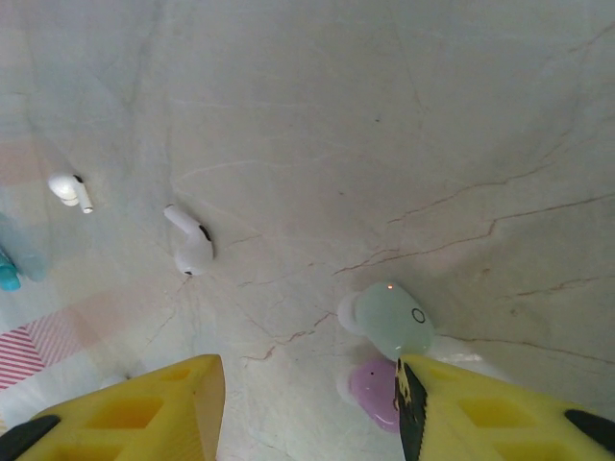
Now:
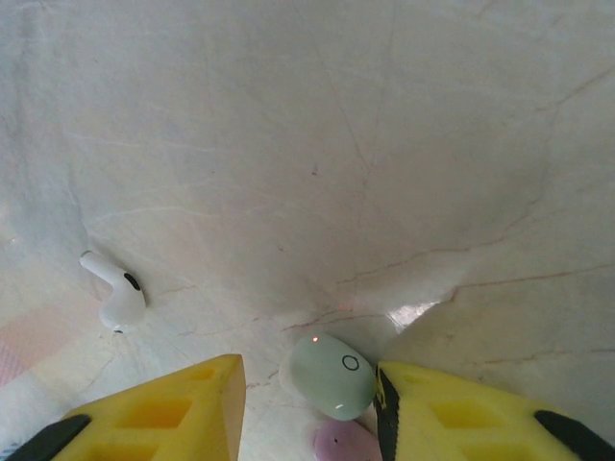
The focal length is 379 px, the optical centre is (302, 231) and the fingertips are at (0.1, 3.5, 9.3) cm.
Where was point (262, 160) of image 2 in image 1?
[334, 112]
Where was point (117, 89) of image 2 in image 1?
[221, 58]
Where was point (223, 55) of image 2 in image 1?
[313, 23]
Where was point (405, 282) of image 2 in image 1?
[448, 218]
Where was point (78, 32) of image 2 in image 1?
[198, 13]
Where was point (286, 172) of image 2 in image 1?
[353, 121]
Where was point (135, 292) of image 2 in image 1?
[206, 242]
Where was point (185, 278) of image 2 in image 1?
[252, 227]
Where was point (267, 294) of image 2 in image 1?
[324, 238]
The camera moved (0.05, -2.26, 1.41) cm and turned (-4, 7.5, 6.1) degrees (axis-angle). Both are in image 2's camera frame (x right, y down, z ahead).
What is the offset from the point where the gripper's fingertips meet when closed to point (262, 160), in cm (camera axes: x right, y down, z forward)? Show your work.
Match in image 1: (334, 112)
Lens distortion: small
Corrected for the turn = (334, 112) rotated by (4, -7.5, -6.1) degrees = (270, 82)
Shift in y = 82 − 160 = -78 px
Pixels from centre = 82 − 231 = -149 px
Depth = (focal length × move down − pixels from centre × move ahead) ÷ shift = (379 × (-2.26) − (-149) × 1.41) ÷ (-78) = (-856.54 − (-210.09)) ÷ (-78) = -646.45 ÷ (-78) = 8.3 cm
Right of the camera = (x − centre x) × depth ÷ focal length = (262 − 302) × 8.3 ÷ 379 = -0.9 cm
Down from the camera = (y − centre y) × depth ÷ focal length = (160 − 231) × 8.3 ÷ 379 = -1.6 cm
From the fingertips = (right, down, depth) − fingertips = (-0.9, -1.6, 8.3) − (0.1, 3.5, 9.3) = (-1.0, -5.1, -1.0) cm
Is that point where the fingertips would close? no
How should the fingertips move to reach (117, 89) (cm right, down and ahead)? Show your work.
Match in image 1: (221, 58)
Lens distortion: small
Corrected for the turn = (221, 58) rotated by (4, -7.5, -6.1) degrees = (142, 30)
Shift in y = 30 − 89 = -59 px
Pixels from centre = 30 − 231 = -201 px
Depth = (focal length × move down − pixels from centre × move ahead) ÷ shift = (379 × (-2.26) − (-201) × 1.41) ÷ (-59) = (-856.54 − (-283.41)) ÷ (-59) = -573.13 ÷ (-59) = 9.7 cm
Right of the camera = (x − centre x) × depth ÷ focal length = (117 − 302) × 9.7 ÷ 379 = -4.7 cm
Down from the camera = (y − centre y) × depth ÷ focal length = (89 − 231) × 9.7 ÷ 379 = -3.6 cm
From the fingertips = (right, down, depth) − fingertips = (-4.7, -3.6, 9.7) − (0.1, 3.5, 9.3) = (-4.8, -7.1, 0.4) cm
Is that point where the fingertips would close? no
